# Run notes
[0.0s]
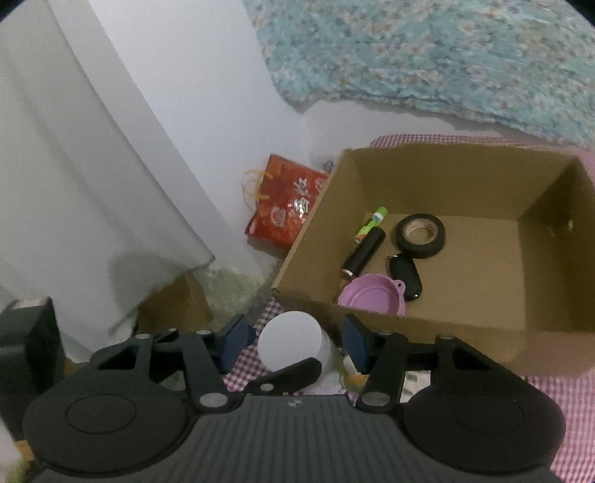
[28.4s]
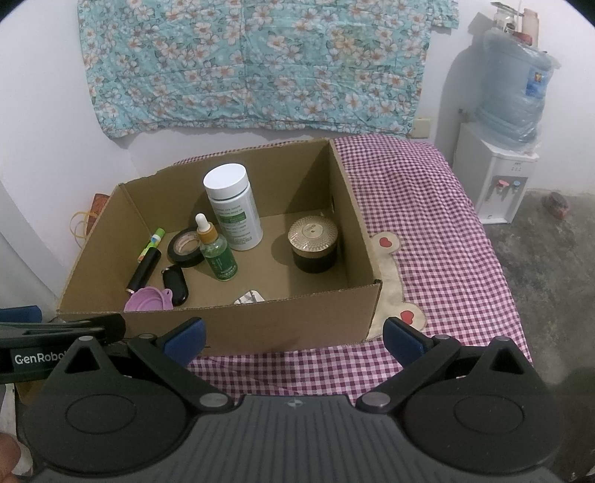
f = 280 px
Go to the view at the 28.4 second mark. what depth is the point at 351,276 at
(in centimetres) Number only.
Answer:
27.1
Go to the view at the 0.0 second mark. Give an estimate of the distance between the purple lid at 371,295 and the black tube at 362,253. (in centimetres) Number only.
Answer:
5.7
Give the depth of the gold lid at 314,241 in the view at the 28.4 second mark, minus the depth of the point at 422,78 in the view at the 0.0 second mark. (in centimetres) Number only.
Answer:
-38.6
